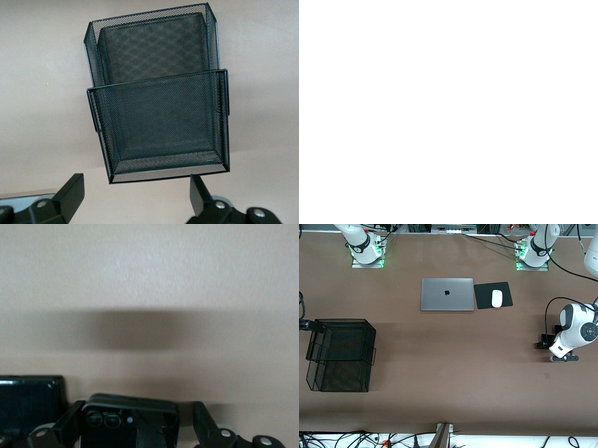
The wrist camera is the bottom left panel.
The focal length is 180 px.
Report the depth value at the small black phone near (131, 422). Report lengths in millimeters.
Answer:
128
